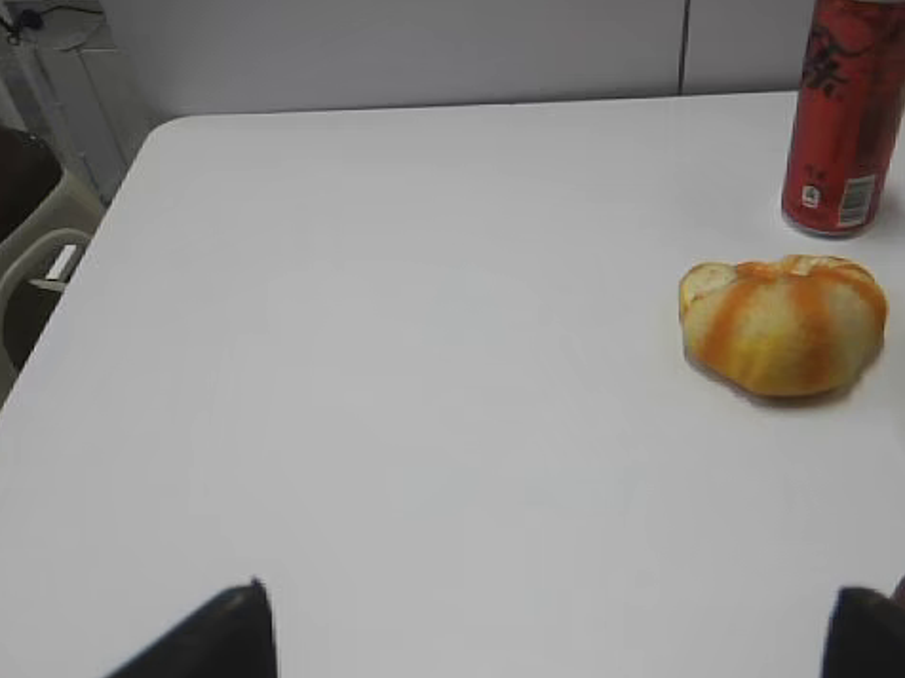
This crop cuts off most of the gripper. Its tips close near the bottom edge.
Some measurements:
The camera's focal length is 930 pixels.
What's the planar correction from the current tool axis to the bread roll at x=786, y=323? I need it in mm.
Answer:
118 right, 45 down
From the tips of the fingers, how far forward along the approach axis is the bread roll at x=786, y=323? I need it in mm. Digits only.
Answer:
333
